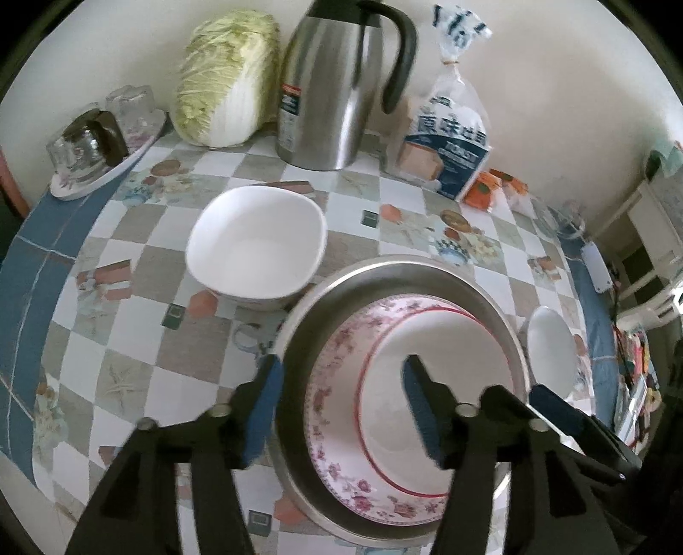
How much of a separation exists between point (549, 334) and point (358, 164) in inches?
14.15

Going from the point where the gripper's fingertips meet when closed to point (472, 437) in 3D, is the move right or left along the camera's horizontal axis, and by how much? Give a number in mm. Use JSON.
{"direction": "right", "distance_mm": 39}

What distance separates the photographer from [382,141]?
407 mm

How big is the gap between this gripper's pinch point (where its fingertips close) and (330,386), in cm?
5.2

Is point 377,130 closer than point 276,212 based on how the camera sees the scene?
No

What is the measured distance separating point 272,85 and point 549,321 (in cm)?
47.3

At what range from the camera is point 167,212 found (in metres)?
0.259

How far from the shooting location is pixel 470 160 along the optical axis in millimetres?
291

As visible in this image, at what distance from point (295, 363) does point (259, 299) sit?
0.052 metres

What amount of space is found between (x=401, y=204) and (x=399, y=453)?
295mm

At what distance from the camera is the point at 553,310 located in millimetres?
243

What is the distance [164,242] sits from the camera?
0.796ft

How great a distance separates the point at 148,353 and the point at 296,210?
0.634 feet

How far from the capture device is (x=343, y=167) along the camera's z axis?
13.73 inches

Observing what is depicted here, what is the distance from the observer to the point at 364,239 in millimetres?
294

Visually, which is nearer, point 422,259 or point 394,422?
point 394,422

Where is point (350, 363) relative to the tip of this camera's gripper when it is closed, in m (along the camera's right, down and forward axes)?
(0.008, 0.018, 0.059)

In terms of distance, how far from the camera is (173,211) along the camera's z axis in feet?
0.858

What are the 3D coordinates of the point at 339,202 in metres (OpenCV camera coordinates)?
(-0.001, -0.112, 0.312)

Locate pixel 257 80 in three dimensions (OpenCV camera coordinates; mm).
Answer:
(-102, -263, 232)

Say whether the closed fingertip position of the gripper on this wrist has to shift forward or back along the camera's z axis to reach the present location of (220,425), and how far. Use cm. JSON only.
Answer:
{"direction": "back", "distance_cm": 6.3}

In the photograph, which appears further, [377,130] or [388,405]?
[377,130]

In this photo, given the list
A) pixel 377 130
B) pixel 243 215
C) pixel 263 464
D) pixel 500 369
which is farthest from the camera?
pixel 377 130

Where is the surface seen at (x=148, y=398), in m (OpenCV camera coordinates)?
(-0.172, 0.094, 0.174)

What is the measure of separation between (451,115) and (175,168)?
1.245 ft

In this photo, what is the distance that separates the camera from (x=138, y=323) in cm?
20.0

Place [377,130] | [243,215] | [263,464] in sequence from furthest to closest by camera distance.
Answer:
[377,130] → [243,215] → [263,464]
